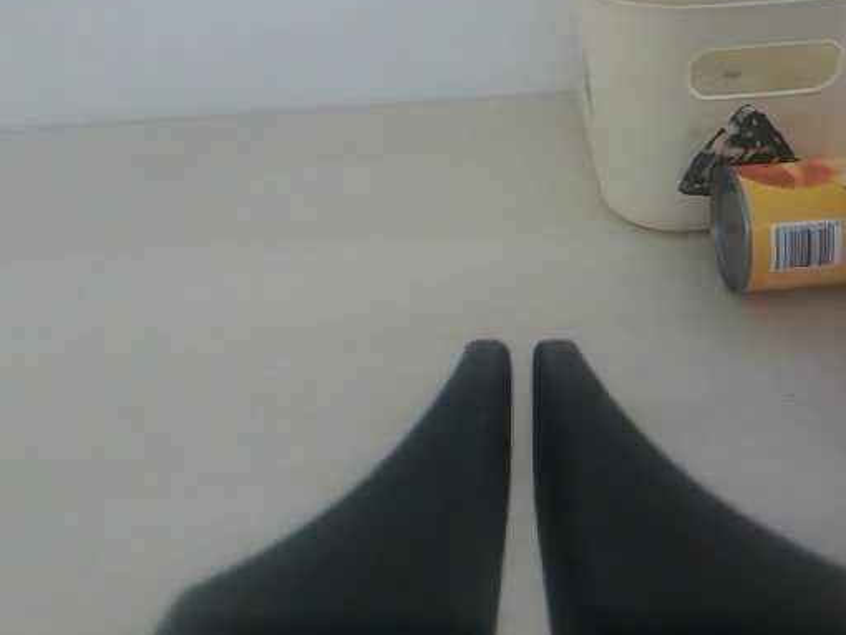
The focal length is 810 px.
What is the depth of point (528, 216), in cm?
53.0
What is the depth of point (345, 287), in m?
0.47
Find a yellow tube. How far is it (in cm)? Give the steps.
Location: (845, 239)
Edge pixels: (832, 159), (843, 282)
Apparent span = √((843 - 832)² + (282 - 159)²) = 123 px
Physical span ≈ 6.3 cm
Distance from the camera = focal length · physical span / apparent span = 810 · 6.3 / 123 = 41.5 cm
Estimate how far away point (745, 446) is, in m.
0.36
